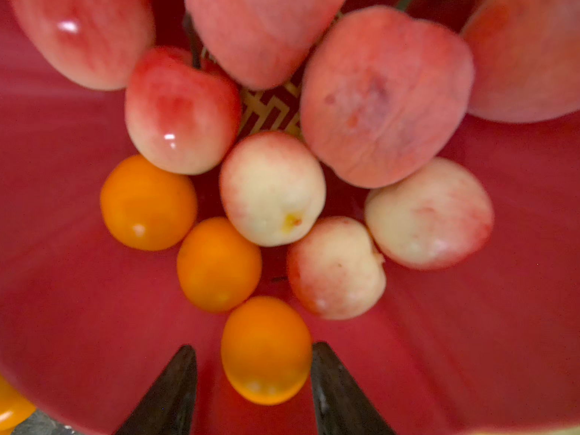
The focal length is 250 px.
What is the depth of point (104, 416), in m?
0.092
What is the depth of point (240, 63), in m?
0.063
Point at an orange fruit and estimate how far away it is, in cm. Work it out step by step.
Pixel: (218, 257)
Edge pixels: (184, 239), (249, 295)
Apparent span = sqrt((249 - 184)^2 + (295 - 239)^2) = 86 px
Physical span ≈ 3.0 cm
Depth = focal length * physical span / apparent span = 250 * 3.0 / 86 = 8.7 cm
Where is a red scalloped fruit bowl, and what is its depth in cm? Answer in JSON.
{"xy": [482, 344], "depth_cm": 8.4}
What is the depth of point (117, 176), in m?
0.085
